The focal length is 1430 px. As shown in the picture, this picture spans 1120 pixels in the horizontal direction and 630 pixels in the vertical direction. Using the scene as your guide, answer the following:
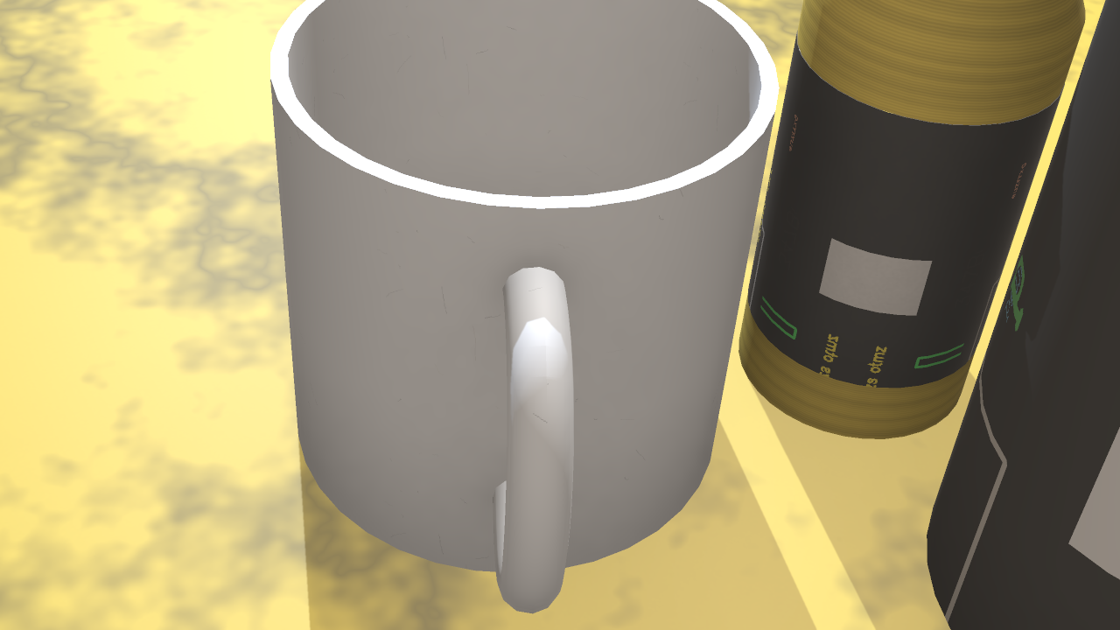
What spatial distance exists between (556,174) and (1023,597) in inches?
5.26

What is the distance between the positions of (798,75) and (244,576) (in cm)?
14.0

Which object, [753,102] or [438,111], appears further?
[438,111]

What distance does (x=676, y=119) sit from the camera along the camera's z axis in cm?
28.8

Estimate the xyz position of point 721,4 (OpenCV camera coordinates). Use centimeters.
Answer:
(3.0, -5.8, 26.9)

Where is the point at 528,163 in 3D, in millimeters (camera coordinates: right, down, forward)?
(-7, -33, 312)

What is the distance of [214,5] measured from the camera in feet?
1.408

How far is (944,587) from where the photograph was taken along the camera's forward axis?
0.260 meters

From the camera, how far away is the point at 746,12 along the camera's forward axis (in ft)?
1.466

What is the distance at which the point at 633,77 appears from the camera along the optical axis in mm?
291

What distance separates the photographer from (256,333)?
1.042ft

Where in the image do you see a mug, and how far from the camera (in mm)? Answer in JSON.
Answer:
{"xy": [466, 259], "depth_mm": 223}

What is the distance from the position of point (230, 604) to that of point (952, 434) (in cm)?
15.4

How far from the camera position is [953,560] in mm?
256

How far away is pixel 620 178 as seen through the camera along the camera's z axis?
0.307 m

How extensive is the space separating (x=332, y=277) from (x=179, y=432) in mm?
72

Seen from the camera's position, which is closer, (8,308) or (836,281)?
(836,281)

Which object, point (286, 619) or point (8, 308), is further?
point (8, 308)
